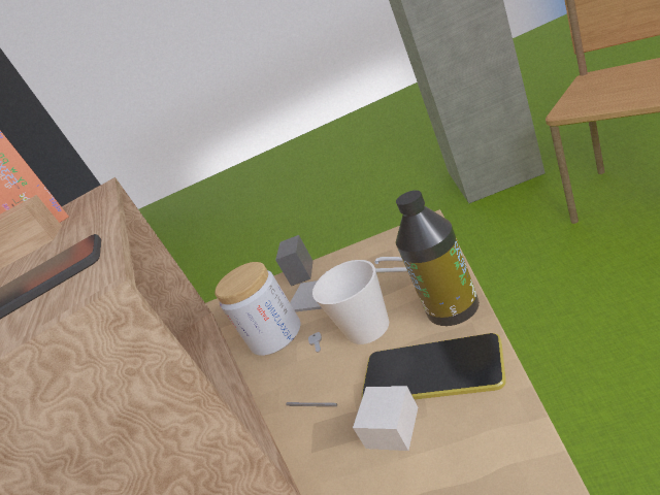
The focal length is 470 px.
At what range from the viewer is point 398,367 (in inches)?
21.80

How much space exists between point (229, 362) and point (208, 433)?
31.9 cm

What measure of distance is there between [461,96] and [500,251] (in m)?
0.723

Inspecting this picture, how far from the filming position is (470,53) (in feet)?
6.713

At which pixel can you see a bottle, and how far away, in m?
(434, 262), 0.539 m

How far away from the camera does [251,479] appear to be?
16.41 inches

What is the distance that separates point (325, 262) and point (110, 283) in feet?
1.764

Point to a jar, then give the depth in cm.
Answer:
(258, 308), 65.2 cm

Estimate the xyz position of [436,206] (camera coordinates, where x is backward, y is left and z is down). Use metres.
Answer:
(-2.512, -0.565, -0.216)

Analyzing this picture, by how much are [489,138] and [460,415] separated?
6.496 ft

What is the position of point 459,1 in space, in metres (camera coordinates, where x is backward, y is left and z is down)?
(-1.949, -0.532, -1.010)

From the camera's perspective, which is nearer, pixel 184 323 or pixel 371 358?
pixel 371 358

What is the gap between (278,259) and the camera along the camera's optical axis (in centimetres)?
80.7

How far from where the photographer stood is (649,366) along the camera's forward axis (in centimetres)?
128.4

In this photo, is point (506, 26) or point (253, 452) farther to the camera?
point (506, 26)

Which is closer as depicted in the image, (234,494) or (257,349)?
(234,494)

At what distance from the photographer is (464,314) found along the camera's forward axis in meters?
0.577

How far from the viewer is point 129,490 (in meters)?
0.371

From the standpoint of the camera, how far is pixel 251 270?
67.9cm

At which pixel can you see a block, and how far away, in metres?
[386, 418], 0.468 metres
